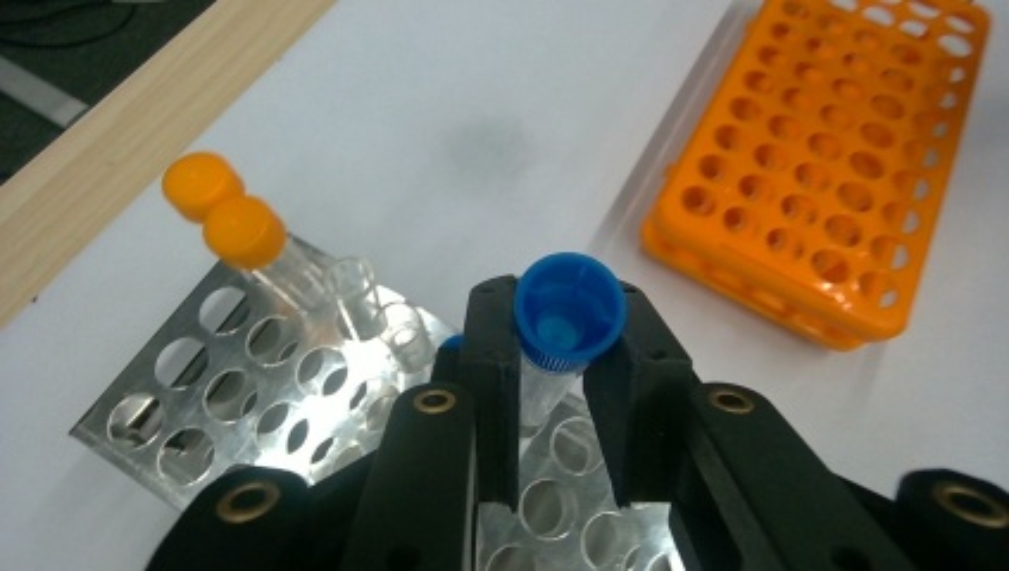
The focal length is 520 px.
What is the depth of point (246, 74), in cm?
36.1
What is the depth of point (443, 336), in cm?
19.6
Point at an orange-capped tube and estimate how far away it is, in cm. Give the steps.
Pixel: (201, 182)
Edge pixels: (172, 202), (229, 164)
Size in pixels = √((229 - 172)² + (202 - 164)²) = 69 px
Real size ≈ 2.0 cm
Depth = focal length × real size / size in pixels = 520 × 2.0 / 69 = 15.1 cm
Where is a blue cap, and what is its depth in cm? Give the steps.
Pixel: (569, 296)
Edge pixels: (557, 256), (584, 365)
Size in pixels = √((584 - 557)² + (365 - 256)²) = 112 px
Real size ≈ 2.0 cm
Depth = focal length × real size / size in pixels = 520 × 2.0 / 112 = 9.3 cm
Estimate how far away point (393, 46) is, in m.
0.346
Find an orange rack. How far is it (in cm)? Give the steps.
Pixel: (793, 217)
Edge pixels: (704, 118), (944, 187)
Size in pixels = √((944 - 704)² + (187 - 118)²) = 250 px
Real size ≈ 12.4 cm
Depth = focal length × real size / size in pixels = 520 × 12.4 / 250 = 25.8 cm
